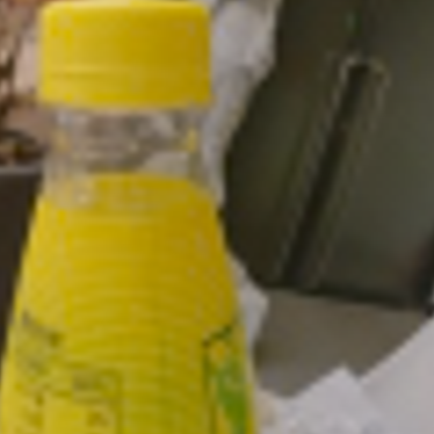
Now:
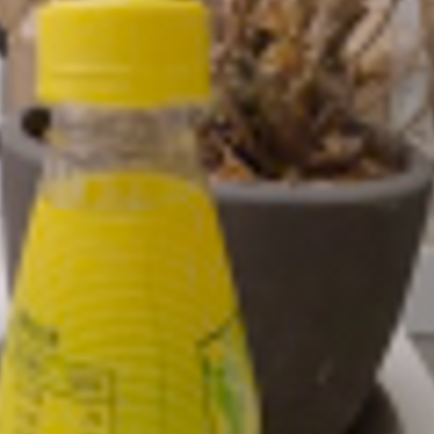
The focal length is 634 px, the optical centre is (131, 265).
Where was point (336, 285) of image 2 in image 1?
out of view
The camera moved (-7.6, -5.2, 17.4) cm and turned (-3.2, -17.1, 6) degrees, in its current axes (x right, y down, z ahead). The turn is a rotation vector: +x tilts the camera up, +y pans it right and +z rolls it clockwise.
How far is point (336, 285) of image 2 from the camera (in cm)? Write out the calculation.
Same point in image 1: out of view, so can't triangulate
Depth by eye ~ 25.0 cm
